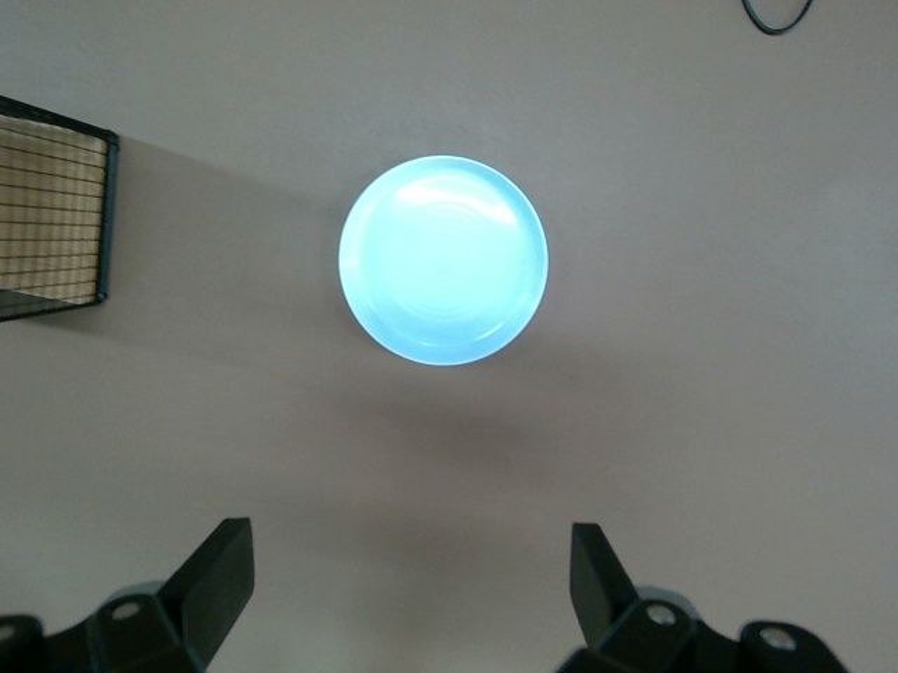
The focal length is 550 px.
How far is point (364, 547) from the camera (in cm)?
55.5
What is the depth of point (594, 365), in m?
0.514
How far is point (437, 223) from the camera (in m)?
0.490
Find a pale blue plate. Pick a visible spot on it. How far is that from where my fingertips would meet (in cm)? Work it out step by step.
Where the fingertips would meet: pixel (416, 536), depth ~ 16.4 cm
Pale blue plate: pixel (444, 255), depth ~ 49.6 cm
Forward = object depth - fingertip depth = 49.6 - 16.4 = 33.2 cm
Right of the fingertips ~ 0.3 cm
Down from the fingertips ~ -13.5 cm
Straight-line distance = sqrt(forward**2 + right**2 + down**2) = sqrt(33.2**2 + 0.3**2 + (-13.5)**2) = 35.8 cm
